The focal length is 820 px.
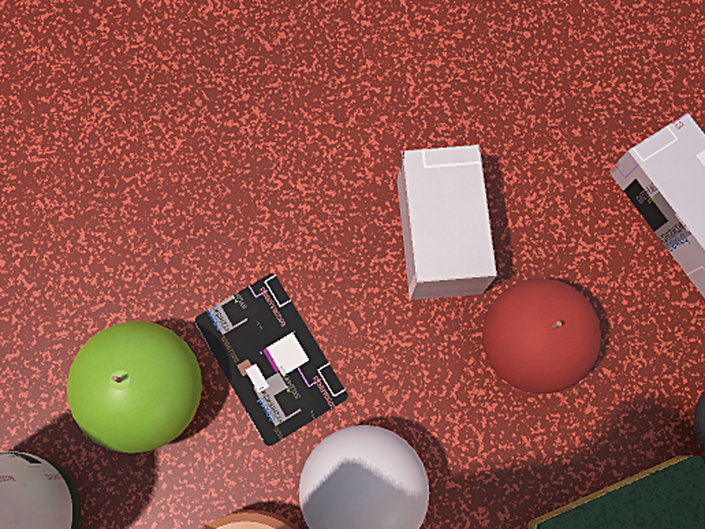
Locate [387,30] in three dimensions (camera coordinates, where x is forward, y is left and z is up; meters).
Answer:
(0.520, -0.022, 0.148)

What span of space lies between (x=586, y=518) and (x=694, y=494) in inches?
2.30

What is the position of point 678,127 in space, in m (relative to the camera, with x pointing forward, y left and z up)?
(0.467, -0.185, 0.077)

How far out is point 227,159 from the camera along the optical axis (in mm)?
498

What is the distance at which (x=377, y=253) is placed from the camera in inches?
19.11

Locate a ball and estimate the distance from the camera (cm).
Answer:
[364, 492], 38.8 cm

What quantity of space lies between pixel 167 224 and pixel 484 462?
0.230 m

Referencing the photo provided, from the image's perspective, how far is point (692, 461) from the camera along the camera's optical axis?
43.2cm

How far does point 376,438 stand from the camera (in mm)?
408

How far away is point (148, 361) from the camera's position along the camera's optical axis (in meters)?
0.408

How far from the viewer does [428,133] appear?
0.504 metres

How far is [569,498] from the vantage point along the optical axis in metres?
0.453

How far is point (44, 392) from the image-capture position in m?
0.464
